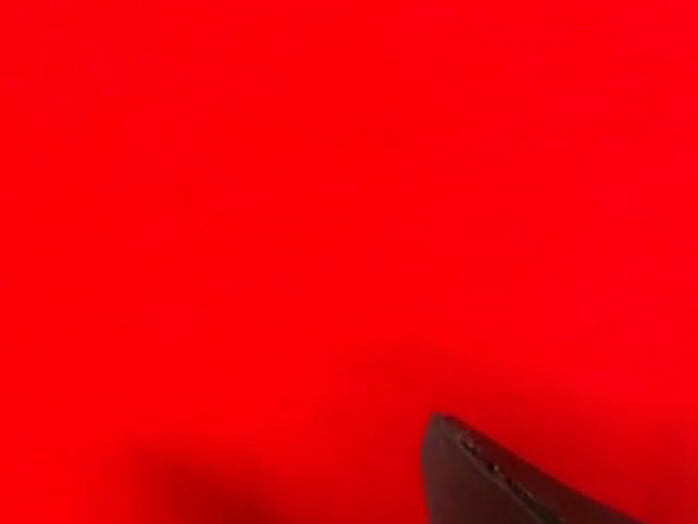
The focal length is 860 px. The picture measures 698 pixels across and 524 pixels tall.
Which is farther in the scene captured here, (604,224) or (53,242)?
(53,242)

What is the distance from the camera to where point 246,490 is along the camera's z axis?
23.7 cm

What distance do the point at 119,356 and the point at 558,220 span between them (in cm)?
12.6

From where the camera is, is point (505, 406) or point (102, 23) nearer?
point (505, 406)

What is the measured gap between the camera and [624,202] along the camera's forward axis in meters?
0.227

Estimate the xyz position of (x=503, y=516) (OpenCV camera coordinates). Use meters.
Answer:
(0.019, 0.032, 0.109)

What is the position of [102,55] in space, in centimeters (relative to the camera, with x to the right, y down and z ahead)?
(-7.3, -6.1, 25.4)

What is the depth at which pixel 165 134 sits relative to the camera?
24.9 centimetres

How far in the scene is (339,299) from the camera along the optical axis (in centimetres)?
23.7

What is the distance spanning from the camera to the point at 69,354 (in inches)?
9.73

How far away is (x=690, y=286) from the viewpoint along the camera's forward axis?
0.224m

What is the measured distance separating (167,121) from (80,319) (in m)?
0.063

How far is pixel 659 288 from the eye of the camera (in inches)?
8.85

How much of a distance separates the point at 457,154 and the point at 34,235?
126 mm

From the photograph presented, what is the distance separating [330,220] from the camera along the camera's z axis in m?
0.239

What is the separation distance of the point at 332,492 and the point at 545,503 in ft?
0.453

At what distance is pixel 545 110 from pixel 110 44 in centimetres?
12.4

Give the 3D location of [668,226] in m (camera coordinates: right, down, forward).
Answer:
(0.078, -0.008, 0.225)

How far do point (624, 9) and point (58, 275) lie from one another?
0.554 ft

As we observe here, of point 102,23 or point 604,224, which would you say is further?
point 102,23

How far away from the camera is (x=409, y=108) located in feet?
0.779
